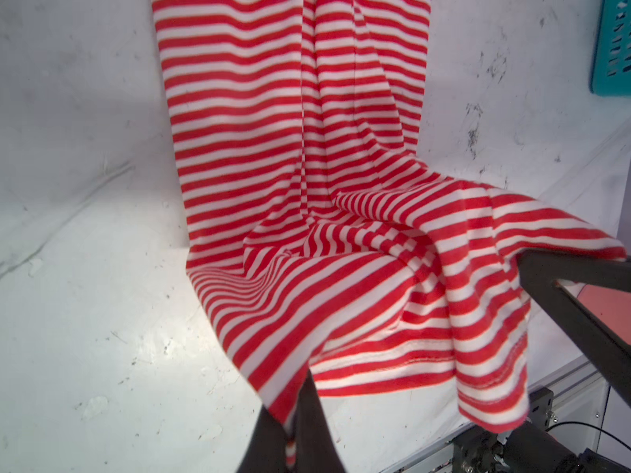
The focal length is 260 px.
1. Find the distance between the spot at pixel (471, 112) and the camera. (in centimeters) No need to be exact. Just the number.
27
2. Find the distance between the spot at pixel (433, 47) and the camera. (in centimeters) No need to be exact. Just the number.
24
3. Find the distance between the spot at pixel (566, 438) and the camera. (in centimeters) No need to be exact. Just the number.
50
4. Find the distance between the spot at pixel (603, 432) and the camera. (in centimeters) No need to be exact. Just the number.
57
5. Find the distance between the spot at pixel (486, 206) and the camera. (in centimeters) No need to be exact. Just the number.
13
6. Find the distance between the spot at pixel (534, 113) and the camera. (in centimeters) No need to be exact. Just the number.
31
